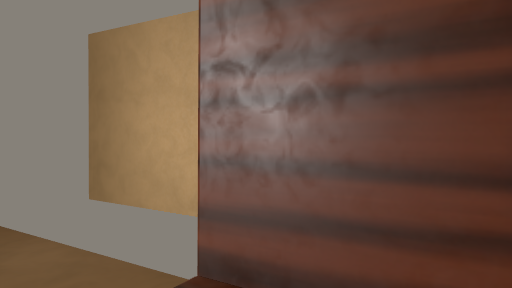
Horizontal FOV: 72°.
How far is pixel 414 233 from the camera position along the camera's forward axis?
0.899 ft

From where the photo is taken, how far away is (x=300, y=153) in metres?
0.32

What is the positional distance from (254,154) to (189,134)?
4.63 metres

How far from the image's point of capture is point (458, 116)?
25.7 cm

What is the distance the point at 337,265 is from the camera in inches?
12.03

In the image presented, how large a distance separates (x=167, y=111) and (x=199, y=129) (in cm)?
487.6

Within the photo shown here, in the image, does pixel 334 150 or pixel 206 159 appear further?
pixel 206 159

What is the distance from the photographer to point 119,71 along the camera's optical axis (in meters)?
5.59

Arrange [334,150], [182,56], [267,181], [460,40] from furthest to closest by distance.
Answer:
[182,56]
[267,181]
[334,150]
[460,40]

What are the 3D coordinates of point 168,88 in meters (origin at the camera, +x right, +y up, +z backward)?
(-1.252, 0.794, -5.065)

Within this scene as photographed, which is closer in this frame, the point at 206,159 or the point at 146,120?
the point at 206,159

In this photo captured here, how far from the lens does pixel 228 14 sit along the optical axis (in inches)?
14.13

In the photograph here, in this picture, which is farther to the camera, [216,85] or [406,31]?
[216,85]

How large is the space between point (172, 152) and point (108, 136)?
4.672ft

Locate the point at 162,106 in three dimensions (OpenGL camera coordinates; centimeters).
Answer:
(-135.5, 54.3, -513.2)

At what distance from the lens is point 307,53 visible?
316 mm

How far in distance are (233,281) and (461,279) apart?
0.21 m

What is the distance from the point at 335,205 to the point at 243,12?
0.672ft

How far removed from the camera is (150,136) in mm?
5268

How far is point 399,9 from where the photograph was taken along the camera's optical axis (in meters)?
0.28

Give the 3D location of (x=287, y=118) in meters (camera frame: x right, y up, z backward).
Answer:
(0.029, 0.024, -0.327)

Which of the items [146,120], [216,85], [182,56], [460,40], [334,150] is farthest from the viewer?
[146,120]

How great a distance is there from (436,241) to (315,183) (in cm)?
10.3
